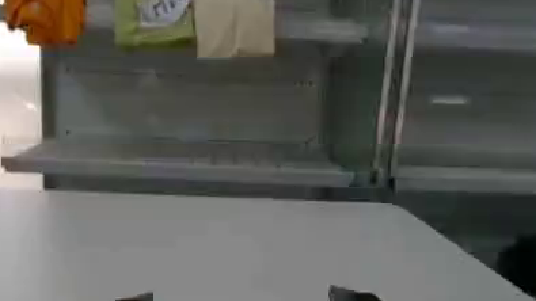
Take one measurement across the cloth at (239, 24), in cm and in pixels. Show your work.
True size ≈ 18.7 cm
Endpoints: (196, 24), (274, 24)
Apparent size = 274 - 196 = 78 px
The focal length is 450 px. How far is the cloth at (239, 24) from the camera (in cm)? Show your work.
Distance from the camera = focal length · true size / apparent size = 450 · 18.7 / 78 = 107.9 cm
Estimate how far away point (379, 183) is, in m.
1.07
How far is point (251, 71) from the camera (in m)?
1.45
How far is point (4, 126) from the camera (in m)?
1.68
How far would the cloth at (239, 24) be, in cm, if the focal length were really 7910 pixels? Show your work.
Distance from the camera = focal length · true size / apparent size = 7910 · 18.7 / 78 = 1896.4 cm
